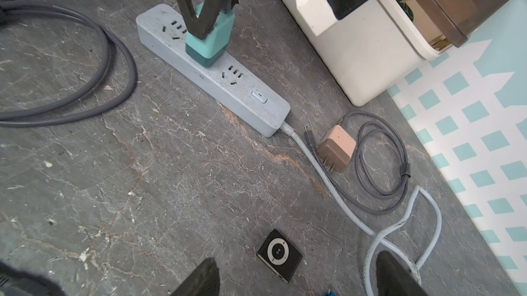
The axial distance from the jaws to the long grey power strip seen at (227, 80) is 17.7 cm.
Aiming the tool tip at the long grey power strip without moving forward requires 7.4 cm to the left and 5.2 cm up.
From the end effector fingertips to the teal charger seen at (204, 51) it is 19.6 cm.
